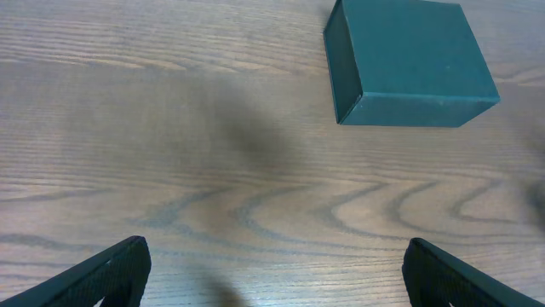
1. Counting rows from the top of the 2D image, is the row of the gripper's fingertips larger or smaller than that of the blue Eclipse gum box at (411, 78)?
The row number is larger for the gripper's fingertips.
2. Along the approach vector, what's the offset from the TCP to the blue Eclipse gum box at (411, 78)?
Roughly 294 millimeters.
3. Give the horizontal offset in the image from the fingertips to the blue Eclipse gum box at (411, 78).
It's 178 millimeters to the right.
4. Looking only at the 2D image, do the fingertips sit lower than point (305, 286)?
No.
